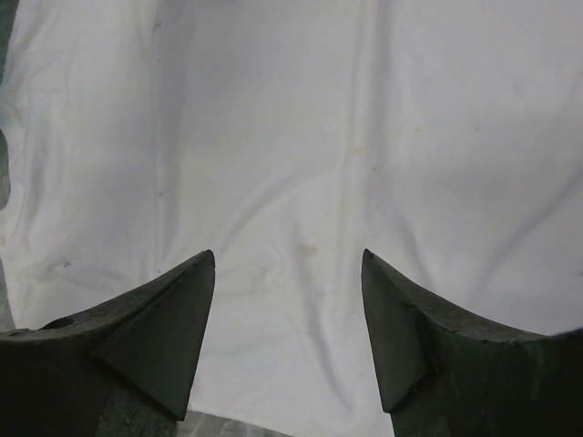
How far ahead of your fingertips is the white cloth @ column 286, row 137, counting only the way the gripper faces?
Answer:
Still 17.1 centimeters.
